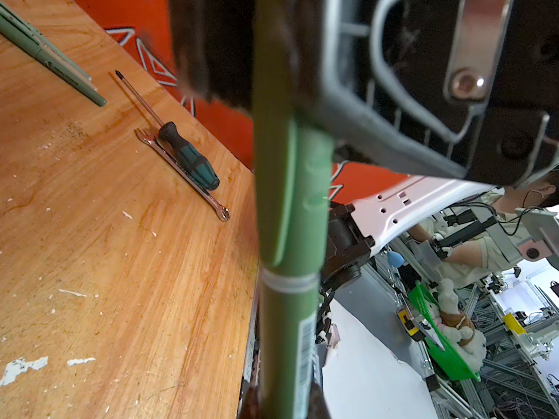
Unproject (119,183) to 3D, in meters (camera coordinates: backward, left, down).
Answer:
(-0.367, 0.179, -0.028)

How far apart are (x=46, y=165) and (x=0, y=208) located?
0.066m

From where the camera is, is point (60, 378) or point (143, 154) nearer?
point (60, 378)

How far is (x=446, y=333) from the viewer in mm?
1223

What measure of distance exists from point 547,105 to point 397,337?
2.426 ft

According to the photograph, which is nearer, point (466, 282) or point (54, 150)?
point (54, 150)

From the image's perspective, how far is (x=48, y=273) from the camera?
0.837 feet

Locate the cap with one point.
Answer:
[300,187]

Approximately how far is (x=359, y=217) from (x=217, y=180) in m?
0.206

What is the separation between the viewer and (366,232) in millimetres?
403

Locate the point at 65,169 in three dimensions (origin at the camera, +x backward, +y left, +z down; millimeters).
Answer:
(-322, 211, -37)

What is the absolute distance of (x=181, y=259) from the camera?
0.373 meters

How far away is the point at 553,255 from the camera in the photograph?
2.326 ft

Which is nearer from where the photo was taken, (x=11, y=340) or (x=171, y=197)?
(x=11, y=340)

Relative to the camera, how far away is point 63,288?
0.257m

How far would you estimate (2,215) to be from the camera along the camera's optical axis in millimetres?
254

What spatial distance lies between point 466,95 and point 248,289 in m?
0.384

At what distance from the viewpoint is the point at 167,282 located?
33.7 cm
